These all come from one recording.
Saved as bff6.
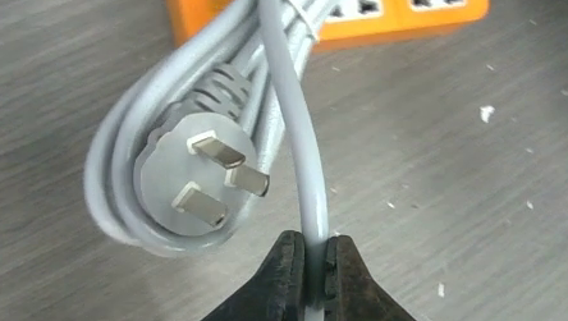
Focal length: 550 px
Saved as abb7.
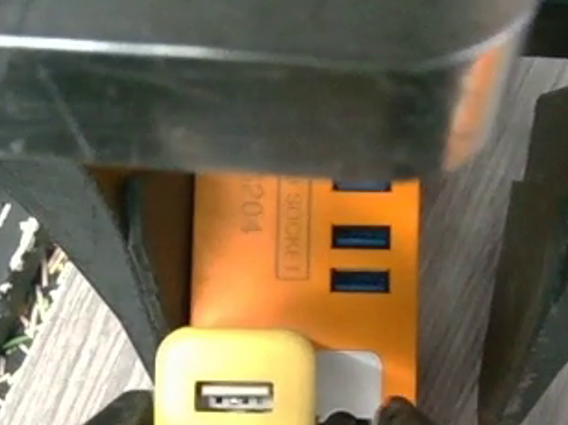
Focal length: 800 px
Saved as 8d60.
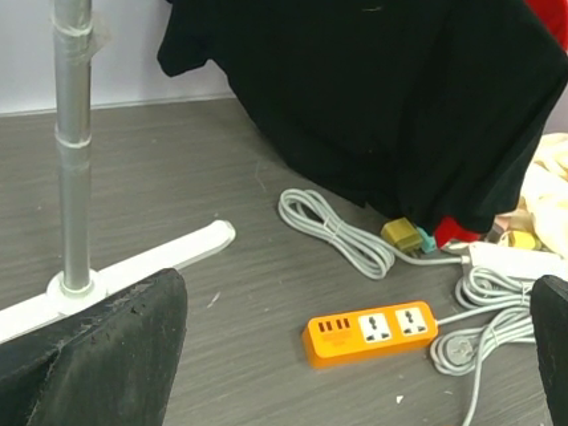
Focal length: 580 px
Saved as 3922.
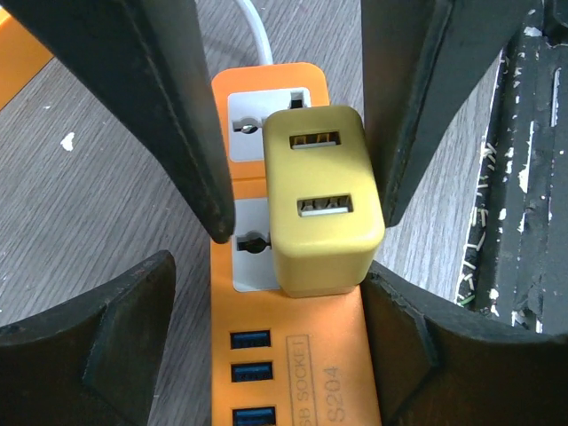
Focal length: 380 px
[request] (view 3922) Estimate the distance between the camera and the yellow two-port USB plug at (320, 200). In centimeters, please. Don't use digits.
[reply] Nine centimetres.
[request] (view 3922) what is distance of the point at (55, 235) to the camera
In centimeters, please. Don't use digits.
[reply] Sixteen centimetres.
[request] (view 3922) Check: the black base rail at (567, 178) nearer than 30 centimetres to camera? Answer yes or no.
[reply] Yes.
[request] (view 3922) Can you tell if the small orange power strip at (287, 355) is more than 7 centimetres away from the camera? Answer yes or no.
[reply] Yes.
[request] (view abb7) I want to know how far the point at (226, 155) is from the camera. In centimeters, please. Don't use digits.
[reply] Seven centimetres.
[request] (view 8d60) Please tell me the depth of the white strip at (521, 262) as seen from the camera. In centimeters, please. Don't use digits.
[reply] Seventy-seven centimetres.
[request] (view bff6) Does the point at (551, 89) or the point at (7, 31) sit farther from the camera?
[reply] The point at (551, 89).
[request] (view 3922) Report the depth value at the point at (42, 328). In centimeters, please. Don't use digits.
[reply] Seven centimetres.
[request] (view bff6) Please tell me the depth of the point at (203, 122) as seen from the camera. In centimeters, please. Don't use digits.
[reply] Fifteen centimetres.
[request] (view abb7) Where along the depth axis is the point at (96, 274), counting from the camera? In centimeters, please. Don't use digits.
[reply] Fifteen centimetres.
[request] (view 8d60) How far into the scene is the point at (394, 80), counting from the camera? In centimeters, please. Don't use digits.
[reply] Fifty-seven centimetres.
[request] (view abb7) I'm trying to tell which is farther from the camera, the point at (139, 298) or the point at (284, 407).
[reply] The point at (139, 298).
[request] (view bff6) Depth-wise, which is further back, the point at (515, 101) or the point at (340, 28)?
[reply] The point at (515, 101).
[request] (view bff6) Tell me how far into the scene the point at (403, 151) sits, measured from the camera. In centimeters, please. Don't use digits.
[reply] Thirty centimetres.
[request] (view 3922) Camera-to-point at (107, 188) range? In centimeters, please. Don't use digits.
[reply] Seventeen centimetres.
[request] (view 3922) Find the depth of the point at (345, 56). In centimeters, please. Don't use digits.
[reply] Twenty-one centimetres.
